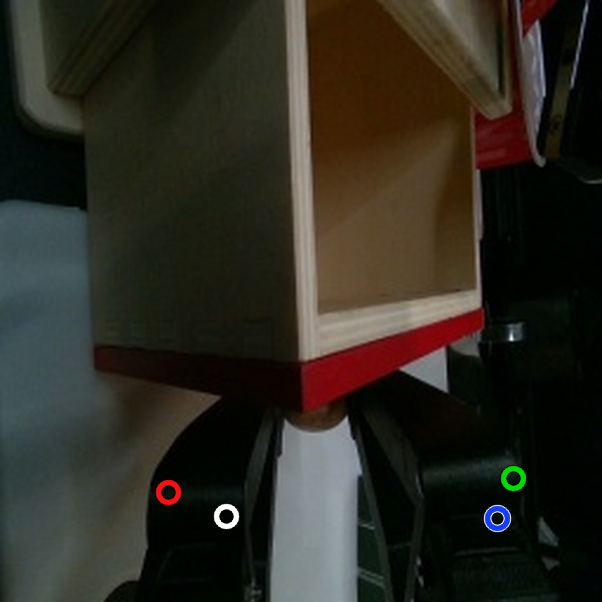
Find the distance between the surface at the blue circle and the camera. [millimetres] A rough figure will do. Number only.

72

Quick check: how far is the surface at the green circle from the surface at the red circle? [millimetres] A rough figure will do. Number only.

67

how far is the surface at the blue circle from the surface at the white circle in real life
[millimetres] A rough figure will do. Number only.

53

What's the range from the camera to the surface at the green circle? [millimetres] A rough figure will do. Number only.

72

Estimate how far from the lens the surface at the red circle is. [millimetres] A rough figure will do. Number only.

70

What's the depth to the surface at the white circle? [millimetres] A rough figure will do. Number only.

69

